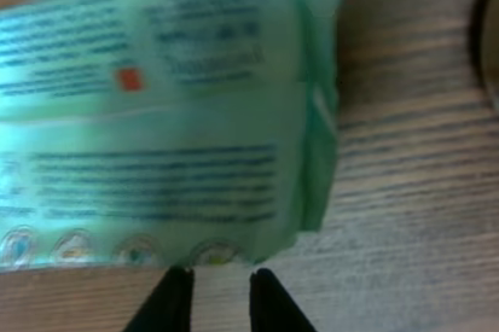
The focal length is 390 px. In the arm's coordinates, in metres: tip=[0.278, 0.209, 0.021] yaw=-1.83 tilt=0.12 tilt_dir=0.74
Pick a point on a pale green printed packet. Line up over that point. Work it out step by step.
Pale green printed packet: at (109, 112)
Spot straight below the gripper: (234, 224)
Error right in the image ~ -0.028 m
Error up in the image ~ 0.040 m
Image right, in the arm's axes = (cos(yaw), sin(yaw)) = (cos(-1.83), sin(-1.83)) = (-0.256, -0.967)
Image up, in the arm's axes = (-sin(yaw), cos(yaw)) = (0.967, -0.256)
Move = error right * image right + error up * image up = -0.028 * (-0.256, -0.967) + 0.040 * (0.967, -0.256) = (0.046, 0.017) m
New position = tip + move = (0.278, 0.209) + (0.046, 0.017) = (0.324, 0.226) m
Distance to move = sqrt(0.046**2 + 0.017**2) = 0.049 m
Lined up to begin with (within 0.02 m)? 0.049 >= 0.02, so no
